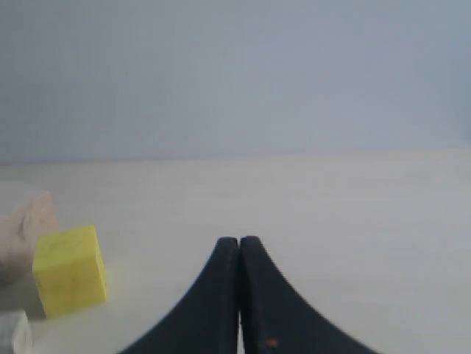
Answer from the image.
Suppose the photo is turned upside down. Does the yellow cube at (68, 265) end up nearer the bottom than the small cube at (15, 332)?
yes
Taking rightward in the camera view as positive, is the sideways position of the small cube at (15, 332) minus that of the gripper positive or negative?
negative
Which side of centre, right or left, is the only one the small cube at (15, 332) is present in?
left
